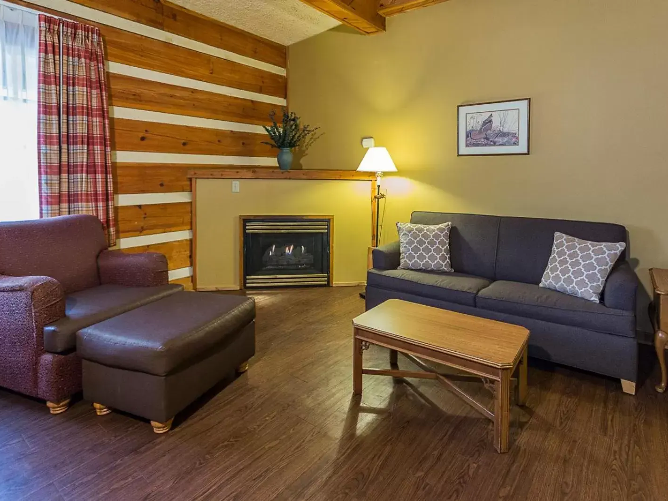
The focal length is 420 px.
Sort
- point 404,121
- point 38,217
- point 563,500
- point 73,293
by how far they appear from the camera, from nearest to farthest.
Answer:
point 563,500, point 73,293, point 38,217, point 404,121

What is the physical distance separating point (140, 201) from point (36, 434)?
7.54 ft

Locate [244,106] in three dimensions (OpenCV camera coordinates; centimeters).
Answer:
(-98, -158, 469)

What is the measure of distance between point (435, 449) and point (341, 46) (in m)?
4.24

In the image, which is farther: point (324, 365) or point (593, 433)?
point (324, 365)

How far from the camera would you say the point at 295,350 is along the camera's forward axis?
2.98 meters

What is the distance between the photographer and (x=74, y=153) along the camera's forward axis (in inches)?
131

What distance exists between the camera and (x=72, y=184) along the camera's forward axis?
10.9ft

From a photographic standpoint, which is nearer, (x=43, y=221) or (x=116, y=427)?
(x=116, y=427)

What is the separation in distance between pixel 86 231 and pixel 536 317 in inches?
119

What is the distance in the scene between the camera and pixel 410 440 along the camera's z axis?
6.45 feet

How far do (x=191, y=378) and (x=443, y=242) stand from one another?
2196mm

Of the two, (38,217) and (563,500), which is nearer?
(563,500)

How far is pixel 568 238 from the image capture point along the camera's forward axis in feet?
9.42

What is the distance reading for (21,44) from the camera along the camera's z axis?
3048 millimetres

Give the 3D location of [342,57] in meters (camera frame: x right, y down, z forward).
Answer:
(0.10, -2.14, 4.71)

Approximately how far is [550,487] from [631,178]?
244 centimetres

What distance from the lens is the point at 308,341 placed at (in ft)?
10.3

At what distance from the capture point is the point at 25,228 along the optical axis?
8.75ft

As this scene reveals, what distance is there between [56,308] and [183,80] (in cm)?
270

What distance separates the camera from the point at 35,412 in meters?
2.24

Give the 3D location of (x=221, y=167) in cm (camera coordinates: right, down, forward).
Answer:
(-119, -88, 456)

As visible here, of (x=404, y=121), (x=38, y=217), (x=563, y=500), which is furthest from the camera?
(x=404, y=121)
